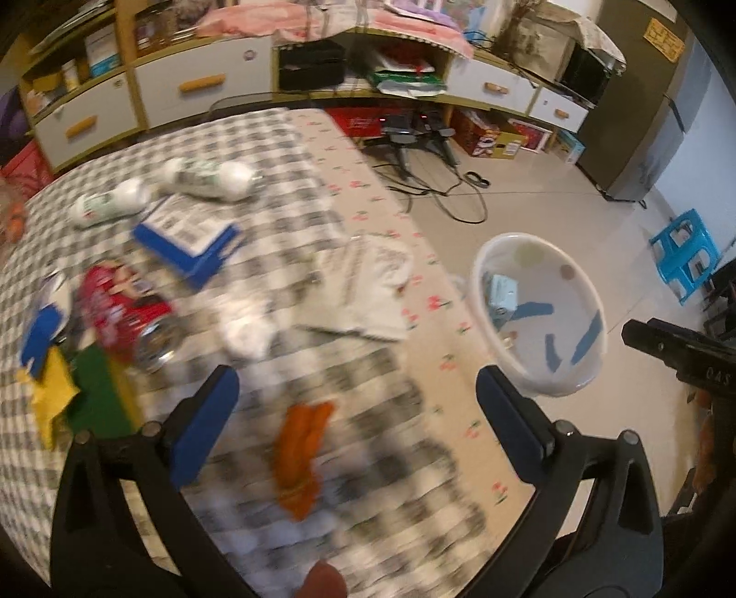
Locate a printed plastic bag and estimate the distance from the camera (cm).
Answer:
(368, 285), 19.2 cm

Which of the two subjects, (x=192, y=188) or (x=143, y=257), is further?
(x=192, y=188)

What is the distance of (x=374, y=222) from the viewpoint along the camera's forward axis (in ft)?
0.836

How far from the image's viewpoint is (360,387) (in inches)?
6.74

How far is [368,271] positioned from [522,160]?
126.3 cm

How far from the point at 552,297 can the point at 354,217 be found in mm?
280

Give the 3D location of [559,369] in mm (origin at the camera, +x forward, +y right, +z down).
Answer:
(277, 254, 100)

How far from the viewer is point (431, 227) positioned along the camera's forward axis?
27.57 inches

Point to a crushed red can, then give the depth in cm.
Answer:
(124, 318), 12.5 cm

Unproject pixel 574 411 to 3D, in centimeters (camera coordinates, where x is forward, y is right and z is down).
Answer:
(48.2, 52.4, 29.4)

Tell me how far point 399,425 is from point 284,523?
96 millimetres

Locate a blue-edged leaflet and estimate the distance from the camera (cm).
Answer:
(193, 239), 18.4 cm

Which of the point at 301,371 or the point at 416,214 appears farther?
the point at 416,214

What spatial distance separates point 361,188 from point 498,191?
2.578ft

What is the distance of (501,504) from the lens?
136 millimetres

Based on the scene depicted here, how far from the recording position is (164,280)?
0.627 ft

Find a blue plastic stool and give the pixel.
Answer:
(686, 253)

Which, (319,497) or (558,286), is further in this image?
(558,286)

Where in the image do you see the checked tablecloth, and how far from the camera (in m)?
(295, 175), 0.269 m

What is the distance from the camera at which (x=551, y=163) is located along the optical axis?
43.83 inches

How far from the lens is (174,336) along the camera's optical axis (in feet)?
0.519

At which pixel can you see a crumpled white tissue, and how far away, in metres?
(246, 338), 0.162 metres

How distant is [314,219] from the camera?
0.240 m
